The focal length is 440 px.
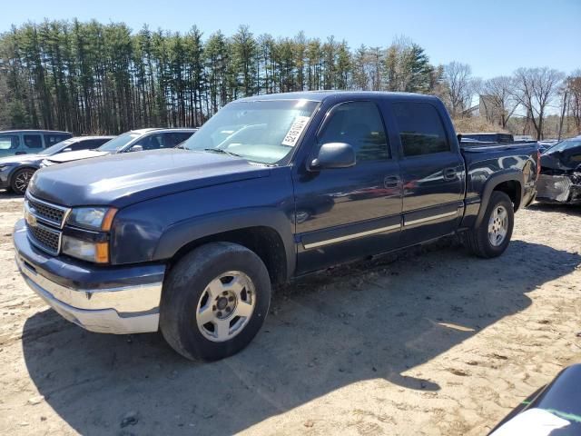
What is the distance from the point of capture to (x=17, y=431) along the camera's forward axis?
2434 millimetres

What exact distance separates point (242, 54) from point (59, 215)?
181 feet

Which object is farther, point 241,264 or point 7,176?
point 7,176

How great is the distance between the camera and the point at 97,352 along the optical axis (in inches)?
128

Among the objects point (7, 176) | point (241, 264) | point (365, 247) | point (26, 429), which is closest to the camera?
point (26, 429)

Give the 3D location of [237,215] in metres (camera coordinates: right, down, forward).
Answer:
(-0.37, -0.02, 3.04)

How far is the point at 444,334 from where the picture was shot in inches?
143

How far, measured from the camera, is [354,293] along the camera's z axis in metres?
4.47

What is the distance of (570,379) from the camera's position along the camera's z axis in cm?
174

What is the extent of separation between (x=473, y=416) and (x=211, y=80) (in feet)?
185

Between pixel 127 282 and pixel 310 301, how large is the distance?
2.06 meters

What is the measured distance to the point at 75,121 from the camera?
53.4 metres

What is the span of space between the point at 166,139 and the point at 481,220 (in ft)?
26.9

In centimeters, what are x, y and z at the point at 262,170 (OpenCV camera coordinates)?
(-21, -36, 329)

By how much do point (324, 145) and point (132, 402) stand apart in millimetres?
2198

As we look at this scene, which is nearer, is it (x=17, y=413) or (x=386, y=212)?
(x=17, y=413)

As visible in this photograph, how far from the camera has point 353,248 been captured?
391 centimetres

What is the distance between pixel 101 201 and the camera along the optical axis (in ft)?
8.72

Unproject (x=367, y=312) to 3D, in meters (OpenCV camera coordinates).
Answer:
(0.71, 0.87, 4.04)

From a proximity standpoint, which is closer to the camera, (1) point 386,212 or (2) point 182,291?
(2) point 182,291

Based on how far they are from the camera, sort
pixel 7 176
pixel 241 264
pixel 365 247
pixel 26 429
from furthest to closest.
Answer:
pixel 7 176, pixel 365 247, pixel 241 264, pixel 26 429

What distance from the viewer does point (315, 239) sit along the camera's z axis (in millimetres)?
3574

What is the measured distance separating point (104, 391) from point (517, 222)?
308 inches
